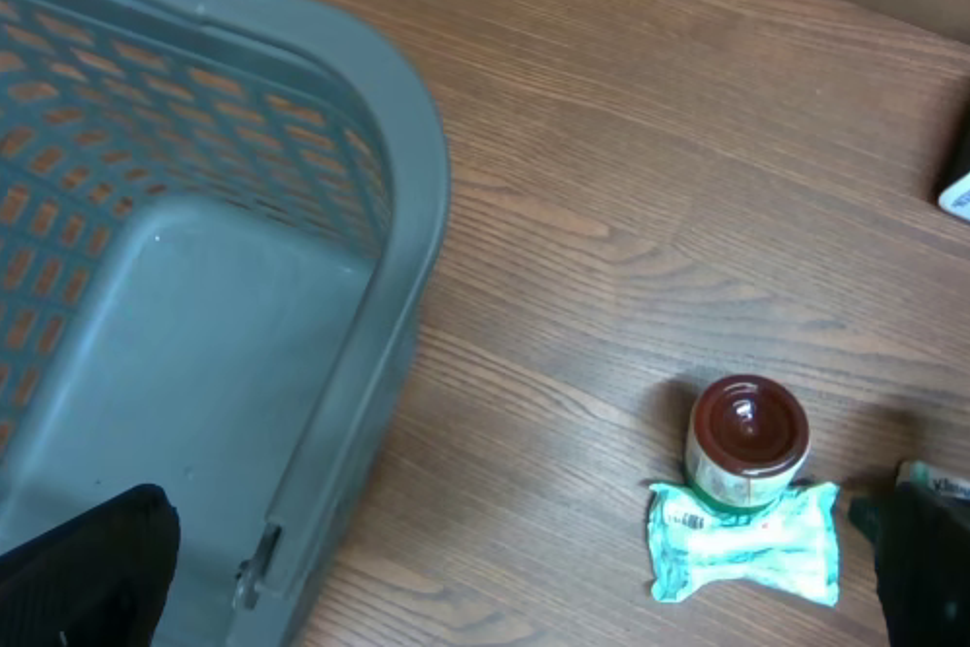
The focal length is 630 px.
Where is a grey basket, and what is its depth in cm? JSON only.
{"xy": [166, 170], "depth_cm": 41.5}
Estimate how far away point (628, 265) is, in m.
0.474
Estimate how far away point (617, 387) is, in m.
0.458
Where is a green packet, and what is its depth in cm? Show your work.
Pixel: (770, 546)
Edge pixels: (650, 544), (836, 544)
Span in the image = 836 - 650 = 186 px
True span ≈ 11.9 cm
Depth = focal length * true span / span in the image = 630 * 11.9 / 186 = 40.3 cm
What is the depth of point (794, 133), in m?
0.490
